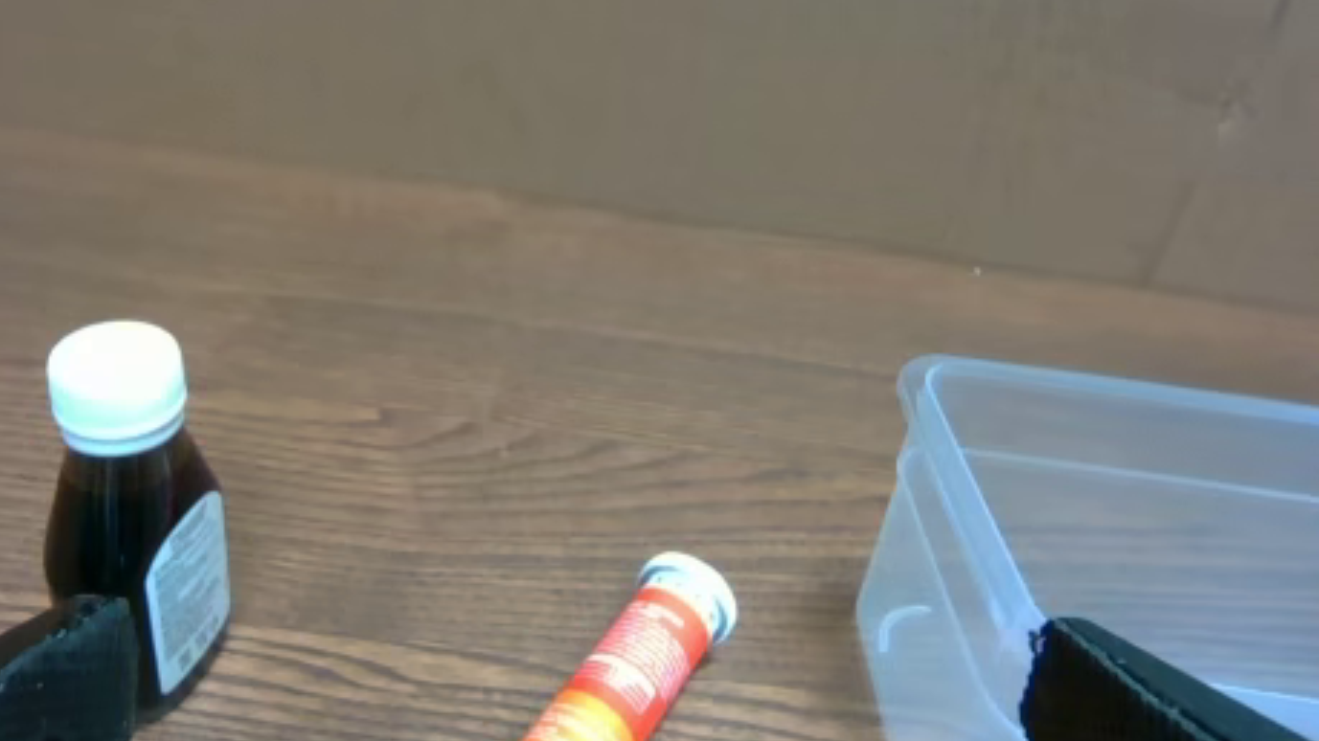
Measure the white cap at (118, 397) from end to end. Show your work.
Physical size: about 3.3 cm
Opposite edges: (110, 322), (125, 456)
Size in the image = sqrt((125 - 110)^2 + (456 - 322)^2) = 135 px
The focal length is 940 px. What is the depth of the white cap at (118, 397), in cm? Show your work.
Distance = focal length * physical size / size in the image = 940 * 3.3 / 135 = 23.0 cm
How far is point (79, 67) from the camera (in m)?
0.591
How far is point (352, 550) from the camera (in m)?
0.326
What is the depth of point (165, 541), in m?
0.237
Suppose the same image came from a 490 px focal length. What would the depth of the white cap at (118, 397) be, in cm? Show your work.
Distance = focal length * physical size / size in the image = 490 * 3.3 / 135 = 12.0 cm
